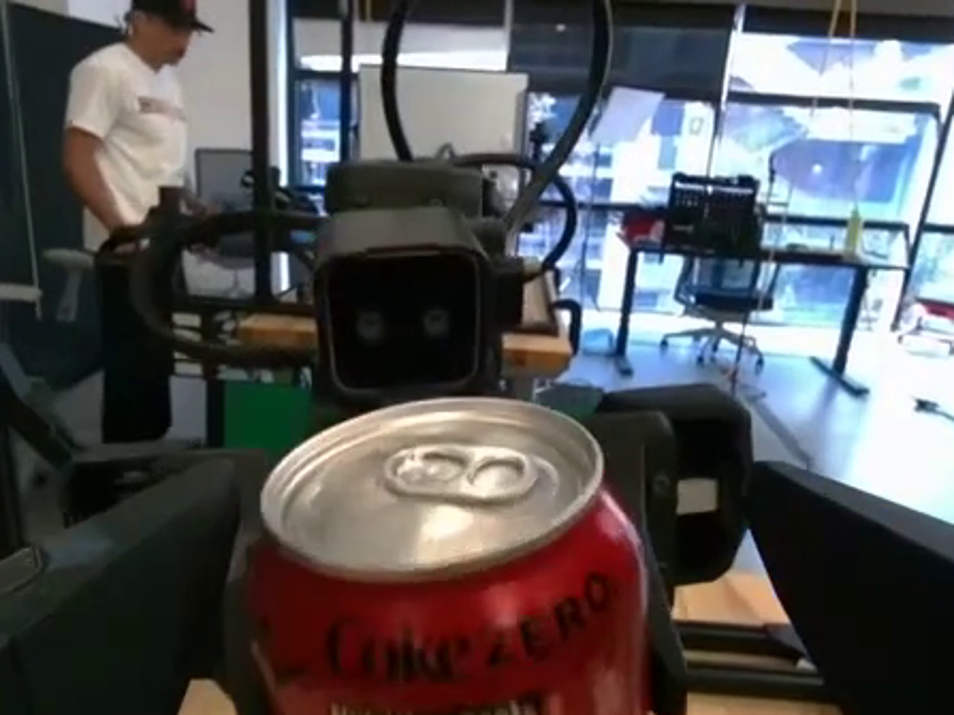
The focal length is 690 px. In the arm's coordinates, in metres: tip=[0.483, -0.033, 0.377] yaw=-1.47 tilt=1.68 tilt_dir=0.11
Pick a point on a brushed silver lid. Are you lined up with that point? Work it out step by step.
Brushed silver lid: at (430, 481)
Going straight down, the gripper lands at: (510, 495)
Gap right in the picture ≈ -0.013 m
Gap up in the picture ≈ 0.003 m
Picture right, in the arm's axes = (cos(yaw), sin(yaw)) = (cos(-1.47), sin(-1.47)) = (0.101, -0.995)
Picture up, in the arm's axes = (-sin(yaw), cos(yaw)) = (0.995, 0.101)
Move = gap right × picture right + gap up × picture up = -0.013 × (0.101, -0.995) + 0.003 × (0.995, 0.101) = (0.002, 0.013) m
New position = tip + move = (0.483, -0.033) + (0.002, 0.013) = (0.485, -0.020) m
Length of the move = √(0.002² + 0.013²) = 0.013 m
Lined up (within 0.02 m)? 0.013 < 0.02, so yes
